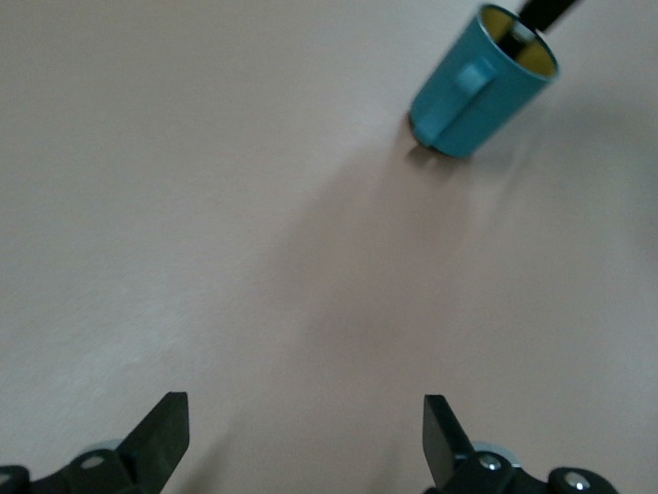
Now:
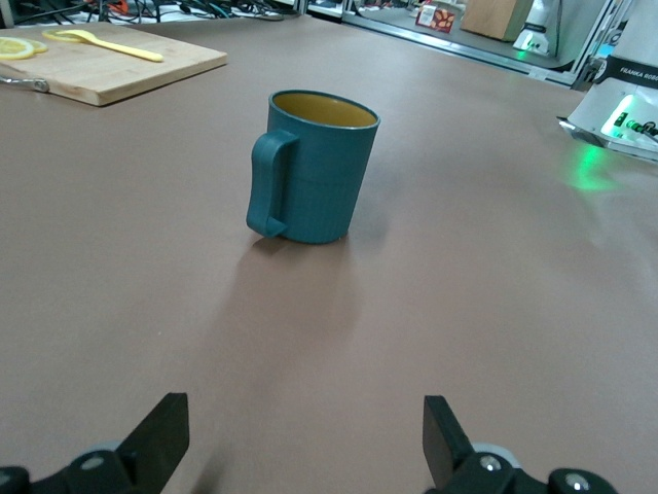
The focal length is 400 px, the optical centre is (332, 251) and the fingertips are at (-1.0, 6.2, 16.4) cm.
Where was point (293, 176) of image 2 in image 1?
[475, 104]
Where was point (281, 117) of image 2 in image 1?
[486, 43]
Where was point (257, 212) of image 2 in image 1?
[431, 127]
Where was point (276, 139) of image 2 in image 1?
[480, 71]
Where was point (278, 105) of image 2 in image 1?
[486, 26]
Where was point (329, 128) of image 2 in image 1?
[521, 70]
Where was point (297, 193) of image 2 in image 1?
[467, 117]
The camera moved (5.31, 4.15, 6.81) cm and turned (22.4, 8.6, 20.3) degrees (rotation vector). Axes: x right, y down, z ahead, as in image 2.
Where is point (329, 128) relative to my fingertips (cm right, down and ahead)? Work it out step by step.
Match in image 1: (521, 70)
Lens distortion: small
Without the rotation = (521, 70) rotated by (-22.4, -8.6, -20.3) degrees = (400, 203)
Parallax in y = 203 - 128 = 75 px
Pixels from centre = 203 - 251 = -48 px
Depth = (focal length · move down - pixels from centre · move ahead) / parallax = (400 · 4.15 - (-48) · 6.81) / 75 = (1660 - (-326.88)) / 75 = 1986.88 / 75 = 26.5 cm
Right of the camera = (x - centre x) · depth / focal length = (329 - 332) · 26.5 / 400 = -0.2 cm
Down from the camera = (y - centre y) · depth / focal length = (128 - 251) · 26.5 / 400 = -8.1 cm
Offset = (right, down, depth) - fingertips = (-0.2, -8.1, 26.5) - (-1.0, 6.2, 16.4) = (0.8, -14.3, 10.1) cm
Between the fingers? no
